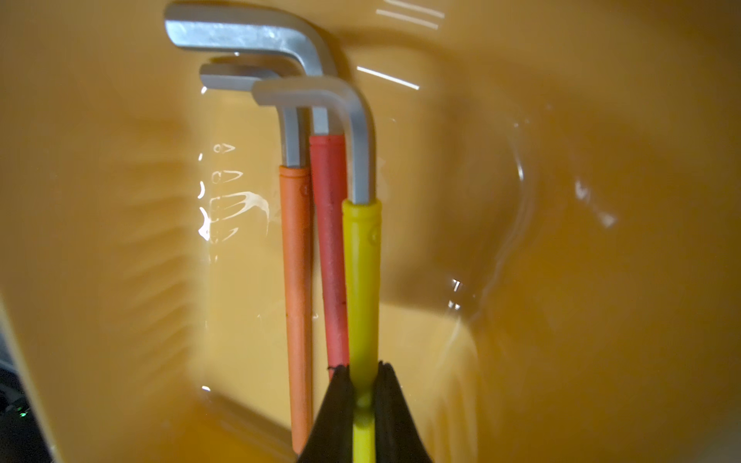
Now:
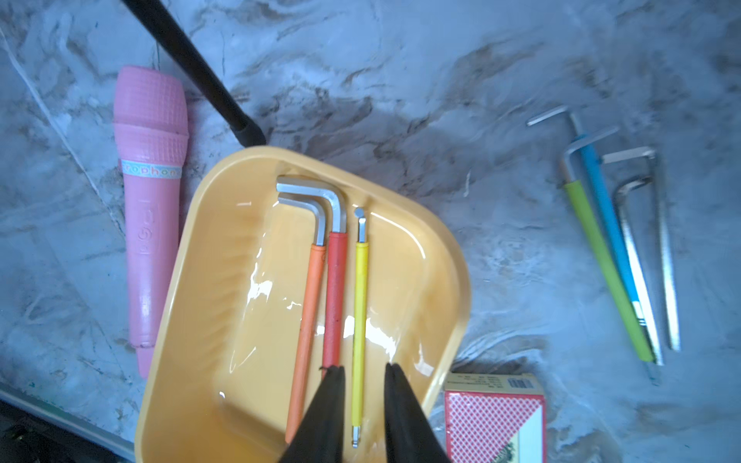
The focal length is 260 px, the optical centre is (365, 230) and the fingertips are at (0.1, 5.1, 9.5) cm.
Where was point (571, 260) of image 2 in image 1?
out of view
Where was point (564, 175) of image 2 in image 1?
out of view
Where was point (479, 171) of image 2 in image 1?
out of view
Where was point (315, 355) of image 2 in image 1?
[317, 344]
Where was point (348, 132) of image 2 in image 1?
out of view
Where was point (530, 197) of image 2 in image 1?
out of view
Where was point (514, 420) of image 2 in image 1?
out of view
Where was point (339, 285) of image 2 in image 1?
[337, 244]
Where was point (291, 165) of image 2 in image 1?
out of view
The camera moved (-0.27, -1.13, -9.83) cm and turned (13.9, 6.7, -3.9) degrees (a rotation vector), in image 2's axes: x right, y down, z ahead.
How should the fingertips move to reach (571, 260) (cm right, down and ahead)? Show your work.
In image 1: out of view, so can't triangulate
Depth ~ 17.8 cm
Right of the camera = (x - centre x) * depth / focal length = (571 - 365) * 17.8 / 260 = 14.1 cm
Down from the camera = (y - centre y) * depth / focal length = (260 - 230) * 17.8 / 260 = 2.1 cm
Offset = (right, down, depth) - fingertips = (14.1, 2.1, 17.8) - (0.1, 5.1, 9.5) = (14.0, -3.0, 8.3) cm
Between the fingers? no
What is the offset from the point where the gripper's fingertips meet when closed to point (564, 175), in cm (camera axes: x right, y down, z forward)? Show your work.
In image 1: out of view, so can't triangulate
Depth ~ 17.4 cm
Right of the camera ~ 13.3 cm
Down from the camera ~ -3.4 cm
Offset = (right, down, depth) - fingertips = (13.3, -3.4, 17.4) - (0.1, 5.1, 9.5) = (13.2, -8.5, 7.9) cm
Between the fingers? no
